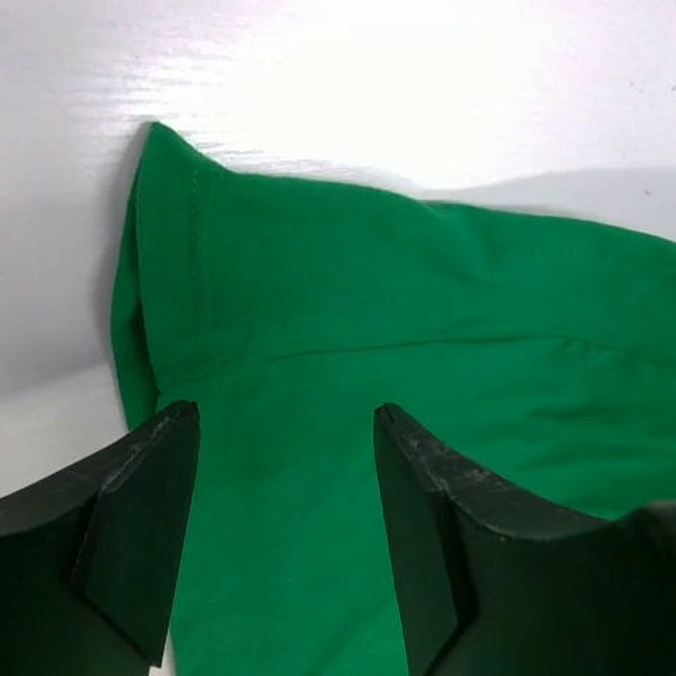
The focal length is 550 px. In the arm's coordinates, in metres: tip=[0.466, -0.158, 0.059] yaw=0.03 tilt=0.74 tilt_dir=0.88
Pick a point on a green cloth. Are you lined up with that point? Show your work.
Green cloth: at (575, 352)
Where the gripper would land if it went straight down: (233, 363)
Error right in the image: about 0.167 m
Error up in the image: about -0.027 m
Image right, in the arm's axes = (cos(yaw), sin(yaw)) = (cos(0.03), sin(0.03)) = (1.000, 0.030)
Image up, in the arm's axes = (-sin(yaw), cos(yaw)) = (-0.030, 1.000)
Move = error right * image right + error up * image up = 0.167 * (1.000, 0.030) + (-0.027) * (-0.030, 1.000) = (0.168, -0.022) m
Target = tip + move = (0.466, -0.158) + (0.168, -0.022) = (0.634, -0.180) m
Length of the move = sqrt(0.168^2 + (-0.022)^2) = 0.169 m
Lined up (within 0.02 m)? 0.169 >= 0.02, so no
